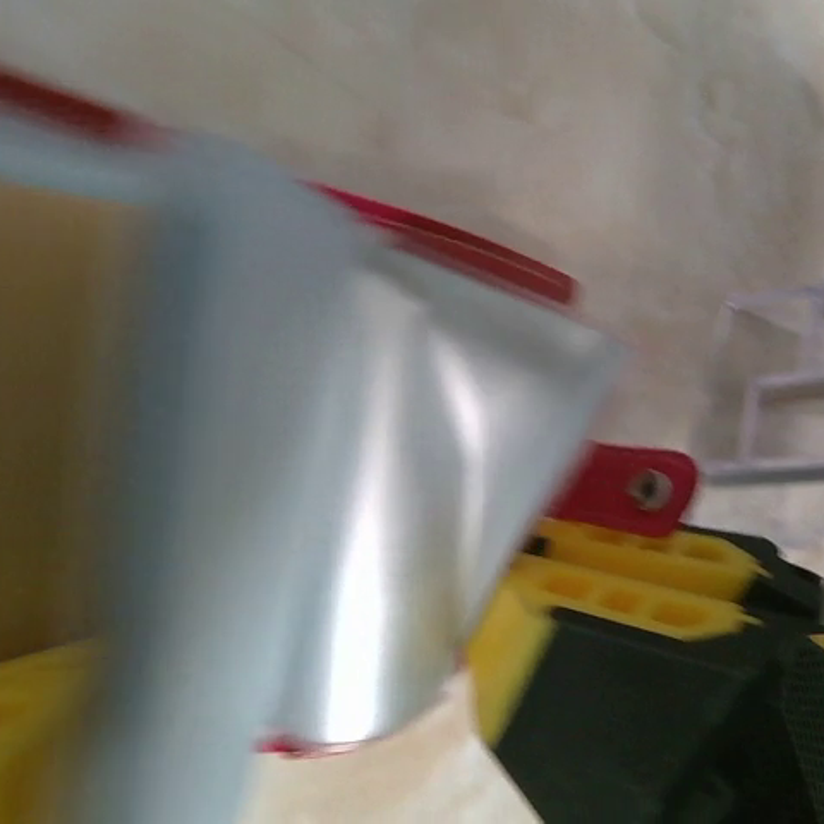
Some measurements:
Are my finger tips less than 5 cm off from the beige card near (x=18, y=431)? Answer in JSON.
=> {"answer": false}
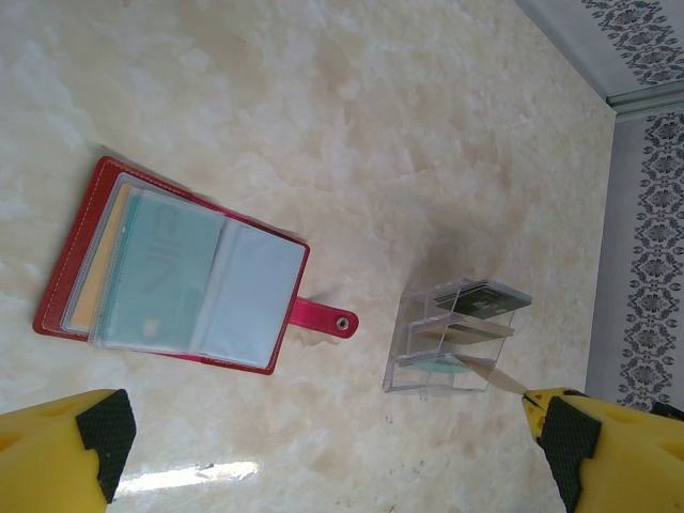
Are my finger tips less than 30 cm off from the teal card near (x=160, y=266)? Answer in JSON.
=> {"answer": true}
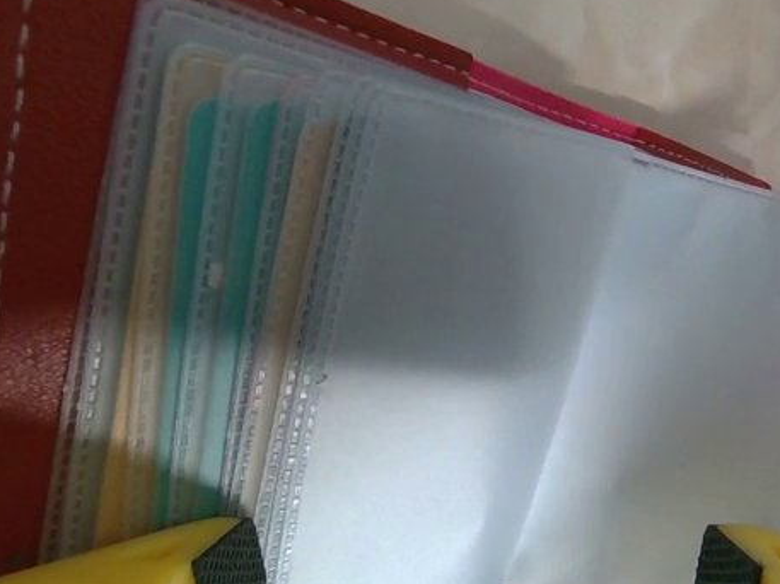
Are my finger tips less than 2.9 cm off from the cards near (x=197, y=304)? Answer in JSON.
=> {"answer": false}
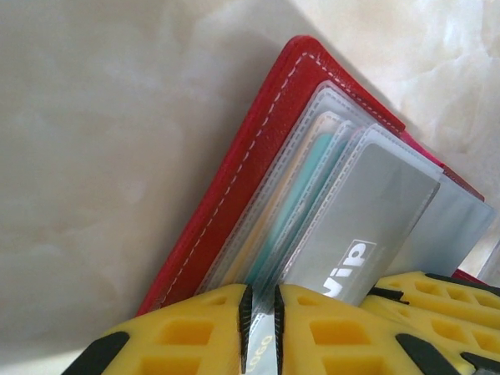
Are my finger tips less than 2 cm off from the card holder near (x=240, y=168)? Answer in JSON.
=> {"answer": false}
